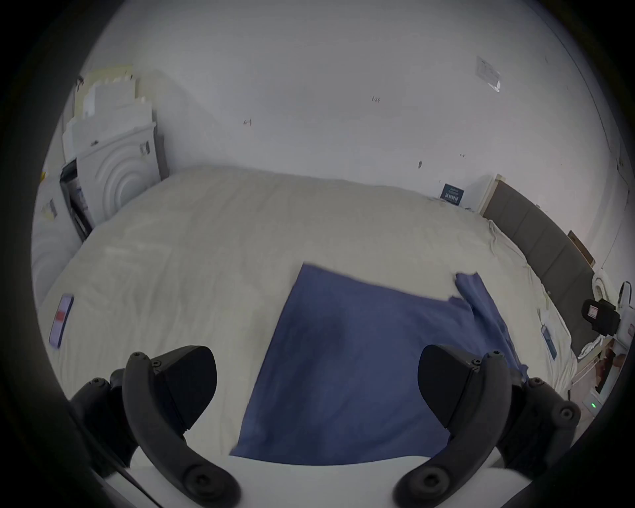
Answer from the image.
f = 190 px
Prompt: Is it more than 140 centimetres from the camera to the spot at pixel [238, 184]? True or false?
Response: False

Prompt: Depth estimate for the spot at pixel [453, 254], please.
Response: Around 54.8 centimetres

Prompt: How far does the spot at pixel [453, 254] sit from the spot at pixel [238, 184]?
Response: Around 89.4 centimetres

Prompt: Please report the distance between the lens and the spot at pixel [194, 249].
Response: Around 40.9 centimetres

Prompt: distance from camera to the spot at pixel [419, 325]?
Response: Around 32.4 centimetres

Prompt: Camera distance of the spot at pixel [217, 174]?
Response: Around 81.7 centimetres

